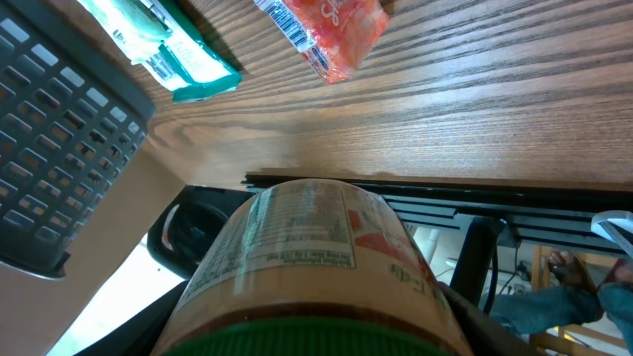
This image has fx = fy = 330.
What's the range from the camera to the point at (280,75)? approximately 29.7 cm
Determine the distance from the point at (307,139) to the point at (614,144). approximately 25.9 cm
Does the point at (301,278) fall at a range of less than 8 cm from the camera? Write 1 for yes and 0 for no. 1
